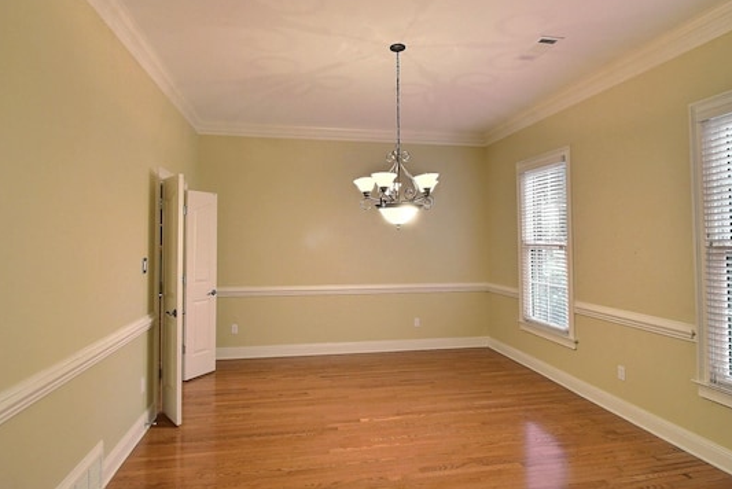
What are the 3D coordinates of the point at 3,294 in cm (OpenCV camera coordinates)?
(-140, 19, 156)

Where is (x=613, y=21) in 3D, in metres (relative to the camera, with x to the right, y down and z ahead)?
(1.65, -1.50, 2.72)

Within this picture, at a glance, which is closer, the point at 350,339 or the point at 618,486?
the point at 618,486

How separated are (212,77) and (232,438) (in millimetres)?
2992

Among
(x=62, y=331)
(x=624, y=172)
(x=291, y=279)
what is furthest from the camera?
(x=291, y=279)

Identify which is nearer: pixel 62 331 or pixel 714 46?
pixel 62 331

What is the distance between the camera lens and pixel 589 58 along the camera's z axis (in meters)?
3.28

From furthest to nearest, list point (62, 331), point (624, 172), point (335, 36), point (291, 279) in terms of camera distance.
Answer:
point (291, 279), point (624, 172), point (335, 36), point (62, 331)

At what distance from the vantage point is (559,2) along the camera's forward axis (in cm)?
247

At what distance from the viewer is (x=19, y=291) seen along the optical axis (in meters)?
1.65

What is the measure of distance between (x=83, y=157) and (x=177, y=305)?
4.85ft

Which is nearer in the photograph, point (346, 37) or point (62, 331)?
point (62, 331)

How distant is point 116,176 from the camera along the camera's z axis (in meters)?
2.58

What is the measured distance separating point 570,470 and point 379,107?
11.9ft

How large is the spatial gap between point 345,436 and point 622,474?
72.3 inches

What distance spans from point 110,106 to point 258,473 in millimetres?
2486

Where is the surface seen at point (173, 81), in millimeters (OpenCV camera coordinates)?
(-1738, -1469, 3619)

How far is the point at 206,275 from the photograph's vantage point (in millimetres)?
4552

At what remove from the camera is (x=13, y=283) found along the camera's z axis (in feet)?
5.28

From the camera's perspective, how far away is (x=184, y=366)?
431 centimetres

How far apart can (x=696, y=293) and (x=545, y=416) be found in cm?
149

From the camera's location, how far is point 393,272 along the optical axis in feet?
18.1

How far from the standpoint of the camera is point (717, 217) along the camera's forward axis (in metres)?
2.70
